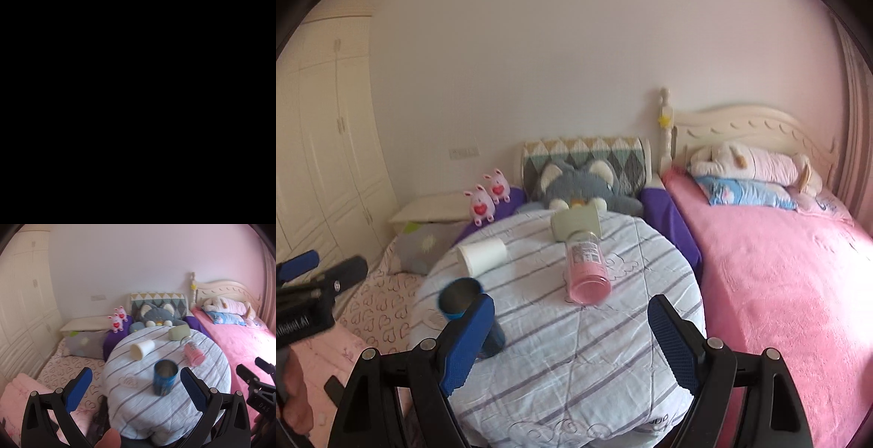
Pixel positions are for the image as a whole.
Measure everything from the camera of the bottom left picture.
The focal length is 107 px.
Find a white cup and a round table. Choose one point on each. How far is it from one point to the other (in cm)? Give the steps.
White cup: pixel (142, 349), depth ≈ 40.3 cm
Round table: pixel (138, 413), depth ≈ 25.5 cm
Difference across the image ≈ 18.1 cm
Depth difference = 40.3 - 25.5 = 14.8 cm
Total distance = √(difference across the image² + depth difference²) = √(18.1² + 14.8²) = 23.4 cm
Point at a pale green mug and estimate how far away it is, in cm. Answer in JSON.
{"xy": [179, 332], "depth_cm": 49.2}
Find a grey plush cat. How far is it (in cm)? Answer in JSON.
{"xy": [158, 314], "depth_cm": 107.2}
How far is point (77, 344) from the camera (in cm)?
111.0
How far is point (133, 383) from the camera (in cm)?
34.4
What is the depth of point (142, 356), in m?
0.40
